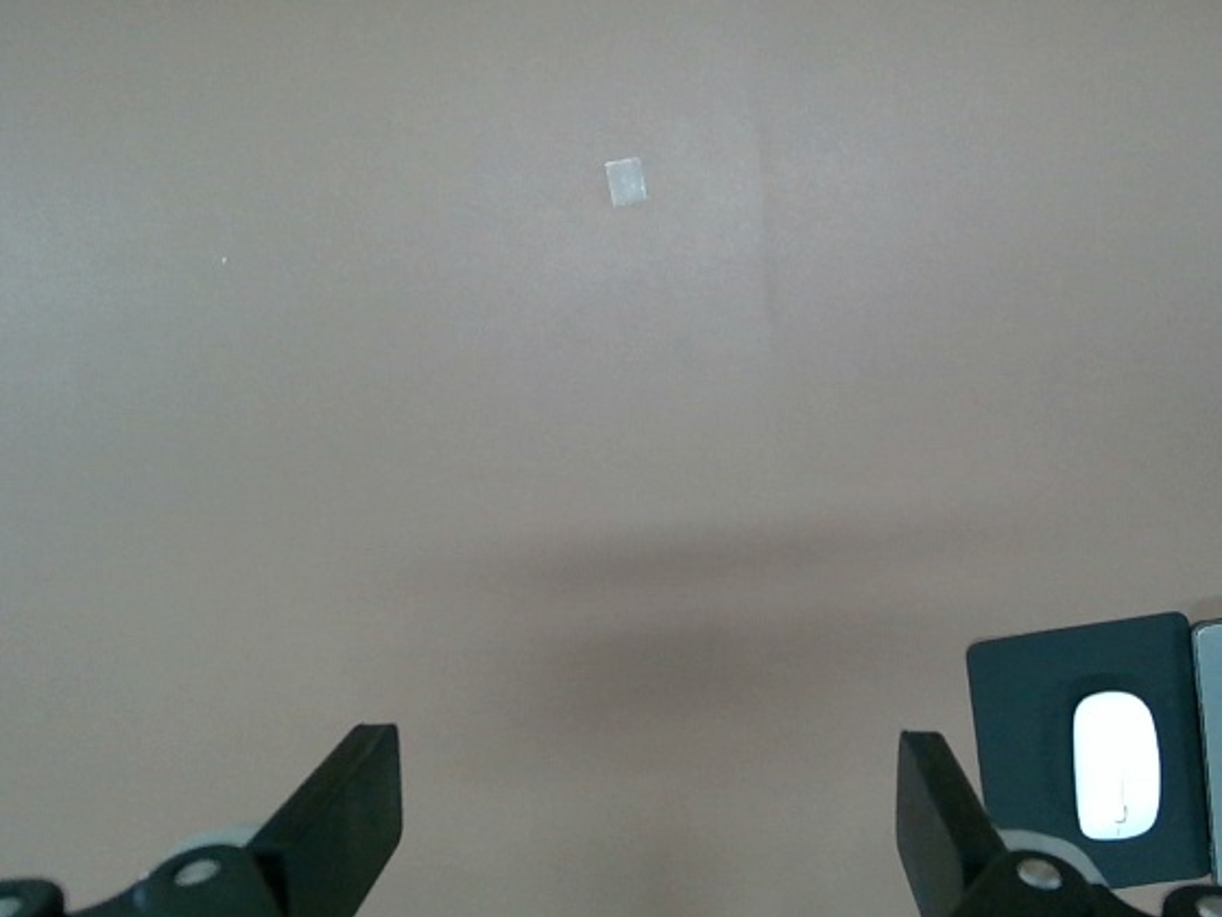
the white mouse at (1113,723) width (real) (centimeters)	6
